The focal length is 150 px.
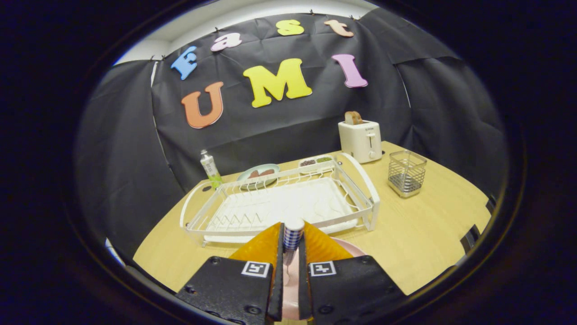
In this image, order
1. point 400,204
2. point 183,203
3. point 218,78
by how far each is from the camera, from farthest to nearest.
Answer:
point 218,78 → point 183,203 → point 400,204

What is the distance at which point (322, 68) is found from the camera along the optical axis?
2.123 ft

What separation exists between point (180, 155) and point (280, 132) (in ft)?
2.34

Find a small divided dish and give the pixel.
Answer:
(315, 161)

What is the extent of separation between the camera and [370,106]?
2.417 ft

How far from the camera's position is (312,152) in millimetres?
812

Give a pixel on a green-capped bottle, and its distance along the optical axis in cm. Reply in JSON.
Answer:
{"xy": [210, 168], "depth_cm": 54.2}

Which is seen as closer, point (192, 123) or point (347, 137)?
point (347, 137)

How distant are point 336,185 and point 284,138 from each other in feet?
1.53

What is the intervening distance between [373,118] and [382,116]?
0.09 metres

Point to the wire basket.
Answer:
(406, 173)

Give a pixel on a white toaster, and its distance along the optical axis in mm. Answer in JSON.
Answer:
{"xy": [360, 140], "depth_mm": 478}

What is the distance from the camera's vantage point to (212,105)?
0.68 m

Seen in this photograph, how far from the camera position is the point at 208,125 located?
717mm

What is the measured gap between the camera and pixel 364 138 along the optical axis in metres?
0.47

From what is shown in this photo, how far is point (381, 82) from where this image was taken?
66.9 centimetres

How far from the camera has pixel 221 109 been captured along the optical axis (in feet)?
2.28

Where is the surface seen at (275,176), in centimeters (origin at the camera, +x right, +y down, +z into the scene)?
(-5.8, 3.8, 47.4)

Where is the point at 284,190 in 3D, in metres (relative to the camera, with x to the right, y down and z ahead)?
(-0.026, 0.091, 0.465)

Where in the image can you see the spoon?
(293,234)

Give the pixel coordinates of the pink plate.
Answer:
(356, 249)

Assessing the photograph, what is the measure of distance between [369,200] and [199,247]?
0.42m

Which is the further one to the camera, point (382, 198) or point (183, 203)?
point (183, 203)
